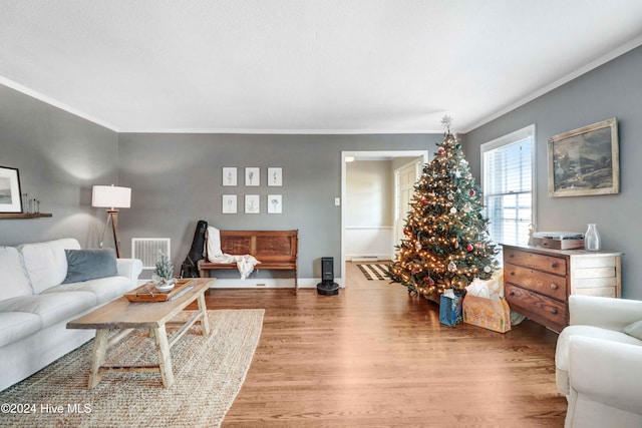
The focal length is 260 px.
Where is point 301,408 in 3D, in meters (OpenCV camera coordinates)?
(-0.12, 1.21, 1.62)

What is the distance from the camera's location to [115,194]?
3.45 m

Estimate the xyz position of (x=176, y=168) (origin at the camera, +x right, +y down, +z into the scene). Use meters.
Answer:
(-2.35, -0.73, 4.23)

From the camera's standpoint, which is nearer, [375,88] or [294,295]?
[375,88]

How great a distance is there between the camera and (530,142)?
303cm

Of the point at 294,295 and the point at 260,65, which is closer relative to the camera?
the point at 260,65

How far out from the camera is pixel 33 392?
5.70 ft

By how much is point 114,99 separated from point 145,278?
2.69 meters

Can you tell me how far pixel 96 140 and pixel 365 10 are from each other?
4.08 m

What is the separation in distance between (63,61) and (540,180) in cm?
484

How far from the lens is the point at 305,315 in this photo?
122 inches

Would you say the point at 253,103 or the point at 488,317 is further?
the point at 253,103

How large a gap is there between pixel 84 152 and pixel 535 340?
5697 millimetres

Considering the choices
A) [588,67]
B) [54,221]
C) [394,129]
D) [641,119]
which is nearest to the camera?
[641,119]

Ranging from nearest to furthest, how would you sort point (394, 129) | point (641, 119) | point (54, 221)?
point (641, 119) → point (54, 221) → point (394, 129)

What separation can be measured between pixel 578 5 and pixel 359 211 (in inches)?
203

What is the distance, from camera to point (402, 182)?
5859mm

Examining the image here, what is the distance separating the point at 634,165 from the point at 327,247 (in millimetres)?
3397

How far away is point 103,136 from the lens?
3.88 m

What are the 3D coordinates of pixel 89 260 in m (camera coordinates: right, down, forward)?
(-2.42, 0.48, 2.72)

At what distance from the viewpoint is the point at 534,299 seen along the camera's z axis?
2359mm

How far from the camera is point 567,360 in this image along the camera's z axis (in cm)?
152

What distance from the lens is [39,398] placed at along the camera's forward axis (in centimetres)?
169
